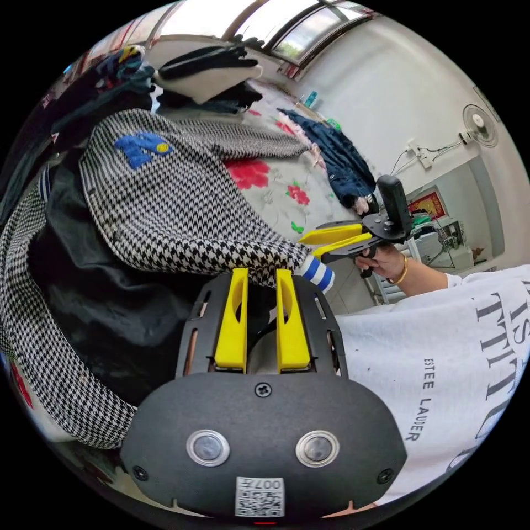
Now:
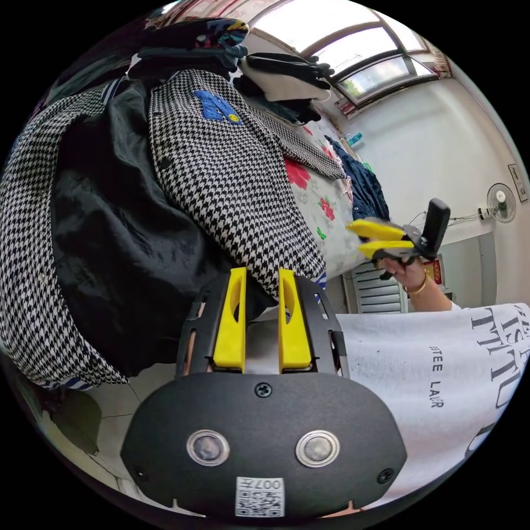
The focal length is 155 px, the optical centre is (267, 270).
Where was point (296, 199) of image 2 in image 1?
[257, 205]
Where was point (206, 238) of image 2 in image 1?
[179, 299]
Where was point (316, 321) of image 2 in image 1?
on the gripper
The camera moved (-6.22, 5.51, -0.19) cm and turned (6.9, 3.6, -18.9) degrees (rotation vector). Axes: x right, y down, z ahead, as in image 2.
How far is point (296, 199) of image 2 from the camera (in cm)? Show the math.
Same point in image 1: (257, 205)
Lens distortion: too large to triangulate
Depth by eye ~ 32.4 cm
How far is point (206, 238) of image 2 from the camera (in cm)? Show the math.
Same point in image 1: (179, 299)
Lens distortion: too large to triangulate
Depth by eye ~ 17.1 cm
